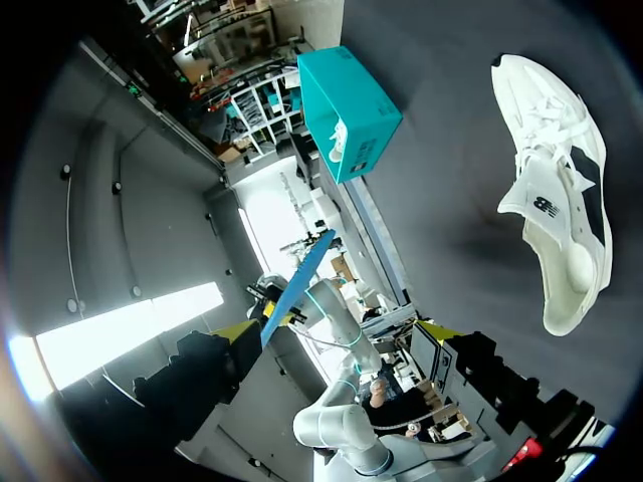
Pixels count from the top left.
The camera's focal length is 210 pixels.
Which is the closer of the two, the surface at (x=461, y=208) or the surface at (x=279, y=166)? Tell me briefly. The surface at (x=461, y=208).
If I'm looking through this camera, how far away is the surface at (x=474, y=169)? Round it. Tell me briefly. I'd say 0.28 metres.
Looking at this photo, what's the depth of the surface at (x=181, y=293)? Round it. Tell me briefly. The surface at (x=181, y=293) sits about 1.61 metres away.
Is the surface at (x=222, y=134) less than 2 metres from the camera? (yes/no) No
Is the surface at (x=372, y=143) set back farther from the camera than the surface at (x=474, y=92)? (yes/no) Yes
